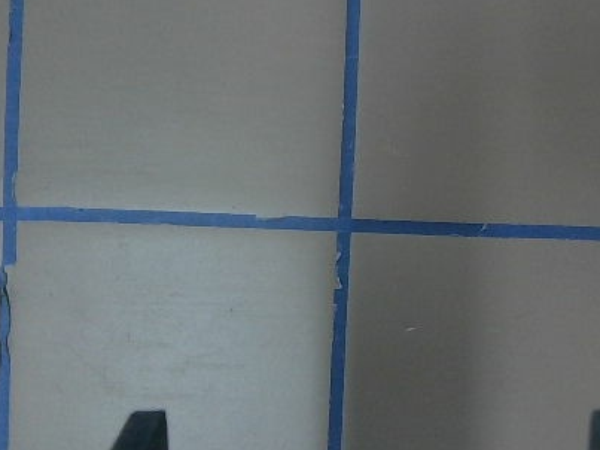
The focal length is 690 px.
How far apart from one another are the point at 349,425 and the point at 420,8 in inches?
12.11

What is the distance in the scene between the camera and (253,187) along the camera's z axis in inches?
19.69

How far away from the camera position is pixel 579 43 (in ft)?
1.603

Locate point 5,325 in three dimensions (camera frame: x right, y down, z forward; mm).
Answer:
(-213, 72, 510)

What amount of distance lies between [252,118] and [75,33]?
141 mm

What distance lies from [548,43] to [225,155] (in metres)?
0.248

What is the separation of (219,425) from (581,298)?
279 millimetres

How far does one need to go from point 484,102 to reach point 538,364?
195mm

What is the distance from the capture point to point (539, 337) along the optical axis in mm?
506

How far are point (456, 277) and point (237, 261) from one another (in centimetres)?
16.0

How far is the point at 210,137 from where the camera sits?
498 mm

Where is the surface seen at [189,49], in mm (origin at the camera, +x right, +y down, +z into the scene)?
(-79, -126, 493)

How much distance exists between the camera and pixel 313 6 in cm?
48.9

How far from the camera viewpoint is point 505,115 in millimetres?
494

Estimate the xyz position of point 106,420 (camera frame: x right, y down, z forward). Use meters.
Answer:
(-0.140, 0.141, 0.515)

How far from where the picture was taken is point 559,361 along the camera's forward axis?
1.664 ft

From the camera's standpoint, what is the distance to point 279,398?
20.17 inches

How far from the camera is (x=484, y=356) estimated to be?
508 millimetres
